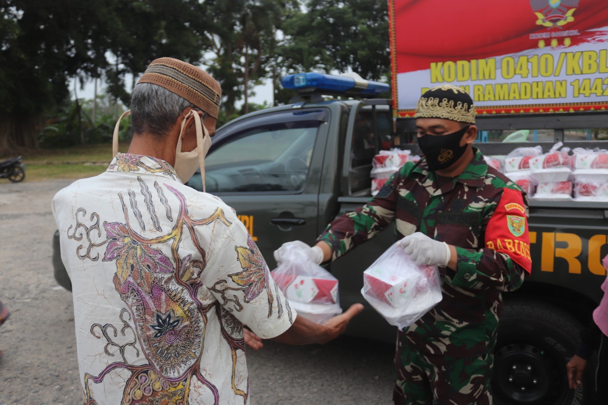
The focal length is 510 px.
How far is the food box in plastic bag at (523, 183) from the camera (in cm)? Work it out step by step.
Opposite edges: (506, 172), (532, 196)
Real span ≈ 20.1 cm
Span in the image = √((532 − 506)² + (196 − 172)²) = 35 px
Depth = focal length × real span ÷ span in the image = 510 × 20.1 ÷ 35 = 292.9 cm
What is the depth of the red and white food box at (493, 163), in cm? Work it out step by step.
Opposite edges: (483, 157), (502, 168)
Real span ≈ 13.7 cm
Span in the image = √((502 − 483)² + (168 − 157)²) = 22 px
Depth = focal length × real span ÷ span in the image = 510 × 13.7 ÷ 22 = 317.6 cm
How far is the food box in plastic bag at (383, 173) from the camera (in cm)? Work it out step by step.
Opposite edges: (370, 172), (398, 169)
Real span ≈ 19.1 cm
Span in the image = √((398 − 370)² + (172 − 169)²) = 28 px
Depth = focal length × real span ÷ span in the image = 510 × 19.1 ÷ 28 = 347.9 cm
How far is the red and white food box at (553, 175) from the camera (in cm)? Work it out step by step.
Opposite edges: (531, 175), (571, 171)
Real span ≈ 22.3 cm
Span in the image = √((571 − 531)² + (175 − 171)²) = 40 px
Depth = focal length × real span ÷ span in the image = 510 × 22.3 ÷ 40 = 284.3 cm
